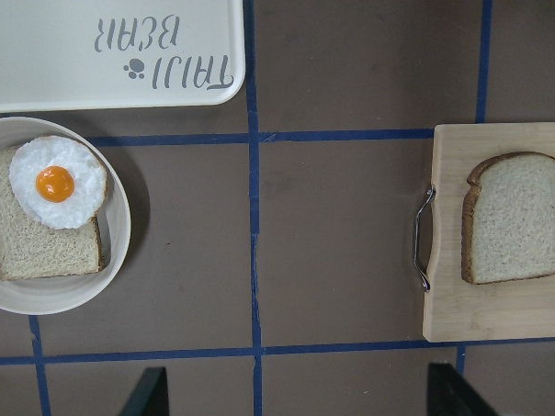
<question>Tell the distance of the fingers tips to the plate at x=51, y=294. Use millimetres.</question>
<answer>379 millimetres</answer>
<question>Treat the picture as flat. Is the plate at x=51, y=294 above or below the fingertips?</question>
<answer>above</answer>
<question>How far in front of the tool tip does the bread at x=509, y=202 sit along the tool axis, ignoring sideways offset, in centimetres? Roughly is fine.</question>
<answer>29 centimetres</answer>
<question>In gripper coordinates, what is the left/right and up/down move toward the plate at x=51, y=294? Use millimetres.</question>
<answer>238 millimetres left, 48 millimetres down</answer>
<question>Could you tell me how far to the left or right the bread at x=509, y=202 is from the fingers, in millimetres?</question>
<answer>244 millimetres right</answer>
